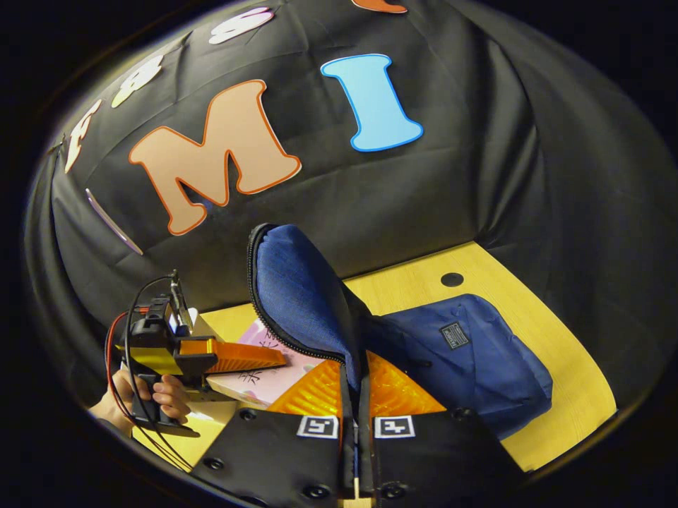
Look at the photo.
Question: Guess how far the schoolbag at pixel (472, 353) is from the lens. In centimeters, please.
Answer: 24.7 centimeters

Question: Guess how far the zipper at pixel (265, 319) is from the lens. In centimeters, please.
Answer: 11.6 centimeters

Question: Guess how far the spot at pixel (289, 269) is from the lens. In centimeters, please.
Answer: 11.9 centimeters

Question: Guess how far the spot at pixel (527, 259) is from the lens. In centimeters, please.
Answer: 49.3 centimeters

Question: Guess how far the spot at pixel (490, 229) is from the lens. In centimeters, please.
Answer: 50.5 centimeters

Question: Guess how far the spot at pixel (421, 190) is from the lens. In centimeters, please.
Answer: 44.9 centimeters

